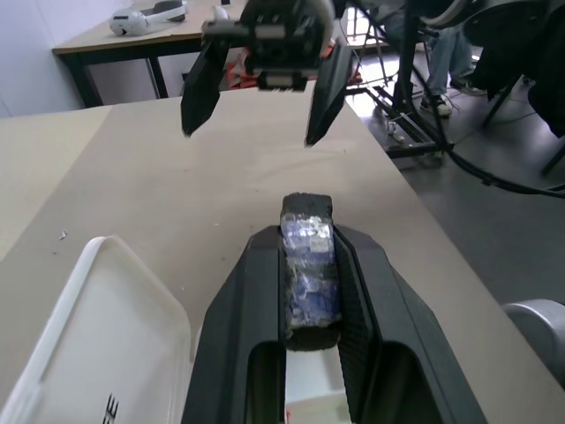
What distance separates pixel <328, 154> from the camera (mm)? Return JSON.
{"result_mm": 414}
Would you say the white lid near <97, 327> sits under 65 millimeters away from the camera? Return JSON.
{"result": false}
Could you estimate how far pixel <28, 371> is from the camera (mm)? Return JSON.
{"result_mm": 111}
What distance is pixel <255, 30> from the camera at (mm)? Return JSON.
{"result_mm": 217}
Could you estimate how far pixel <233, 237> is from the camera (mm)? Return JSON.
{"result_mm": 300}
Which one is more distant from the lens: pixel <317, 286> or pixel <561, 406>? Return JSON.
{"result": "pixel <561, 406>"}
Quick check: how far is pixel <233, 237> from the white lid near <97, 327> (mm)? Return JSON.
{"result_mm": 157}
